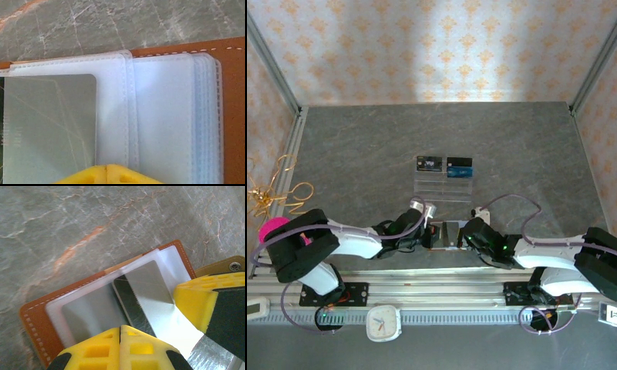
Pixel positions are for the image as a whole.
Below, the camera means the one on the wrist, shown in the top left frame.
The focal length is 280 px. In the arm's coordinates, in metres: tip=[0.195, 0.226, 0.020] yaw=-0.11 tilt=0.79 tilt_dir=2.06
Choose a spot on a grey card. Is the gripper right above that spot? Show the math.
Grey card: pixel (48, 134)
Going straight down, the gripper lands at: (121, 175)
Offset right in the image ~ -0.024 m
Offset up in the image ~ 0.014 m
Image right, in the arm's axes = (cos(yaw), sin(yaw)) = (cos(-0.11), sin(-0.11)) = (0.994, -0.110)
Image up, in the arm's axes = (-sin(yaw), cos(yaw)) = (0.110, 0.994)
Move = offset right * image right + offset up * image up = -0.024 * (0.994, -0.110) + 0.014 * (0.110, 0.994) = (-0.022, 0.017) m
Target = tip + move = (0.195, 0.226) + (-0.022, 0.017) = (0.173, 0.243) m
Length of the move = sqrt((-0.022)**2 + 0.017**2) = 0.028 m
Lined up (within 0.02 m)? 0.028 >= 0.02, so no
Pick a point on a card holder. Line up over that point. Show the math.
Card holder: pixel (243, 119)
Going straight down, the gripper lands at: (121, 175)
Offset right in the image ~ 0.042 m
Offset up in the image ~ 0.019 m
Image right, in the arm's axes = (cos(yaw), sin(yaw)) = (cos(-0.11), sin(-0.11)) = (0.994, -0.110)
Image up, in the arm's axes = (-sin(yaw), cos(yaw)) = (0.110, 0.994)
Move = offset right * image right + offset up * image up = 0.042 * (0.994, -0.110) + 0.019 * (0.110, 0.994) = (0.044, 0.014) m
Target = tip + move = (0.195, 0.226) + (0.044, 0.014) = (0.239, 0.240) m
Length of the move = sqrt(0.044**2 + 0.014**2) = 0.046 m
Already lined up (within 0.02 m)? 0.046 >= 0.02, so no
